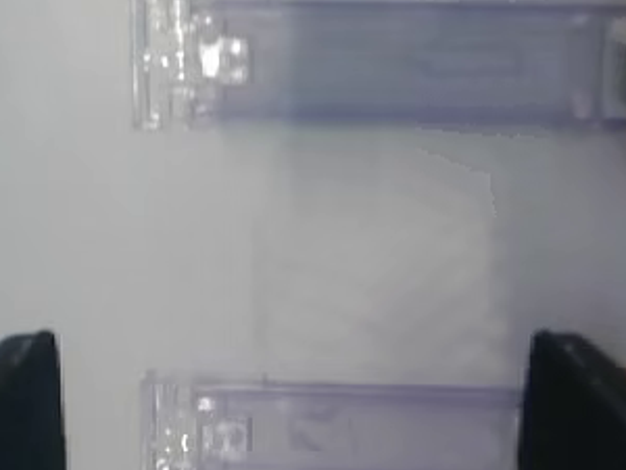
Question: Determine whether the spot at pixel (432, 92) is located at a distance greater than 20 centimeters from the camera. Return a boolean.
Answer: True

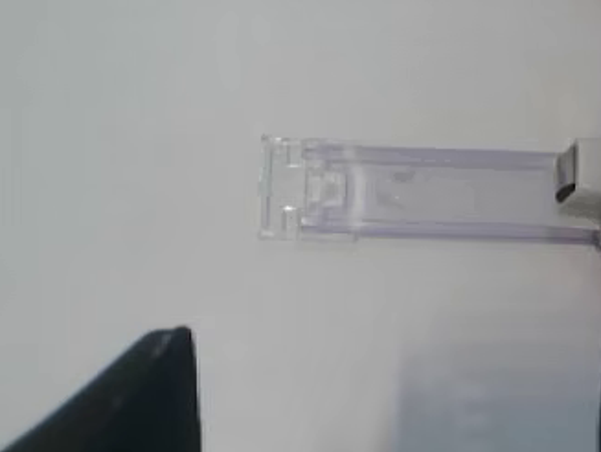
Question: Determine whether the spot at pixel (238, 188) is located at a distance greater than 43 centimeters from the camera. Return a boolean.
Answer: False

